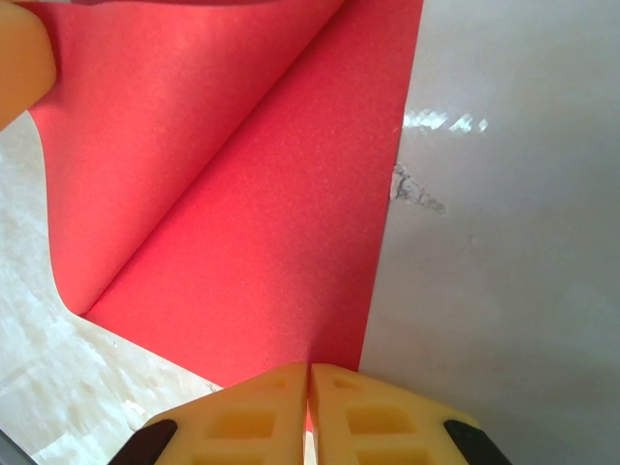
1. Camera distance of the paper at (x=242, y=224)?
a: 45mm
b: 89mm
b
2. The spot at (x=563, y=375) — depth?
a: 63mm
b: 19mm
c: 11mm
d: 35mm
a
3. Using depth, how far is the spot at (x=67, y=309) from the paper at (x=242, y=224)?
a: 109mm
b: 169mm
a
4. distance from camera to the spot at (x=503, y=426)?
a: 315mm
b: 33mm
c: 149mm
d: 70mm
d
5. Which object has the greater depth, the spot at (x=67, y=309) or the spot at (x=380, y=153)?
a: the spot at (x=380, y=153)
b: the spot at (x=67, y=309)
b
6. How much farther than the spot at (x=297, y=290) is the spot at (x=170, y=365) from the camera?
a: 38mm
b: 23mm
a
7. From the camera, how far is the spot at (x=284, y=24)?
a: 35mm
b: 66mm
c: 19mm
b
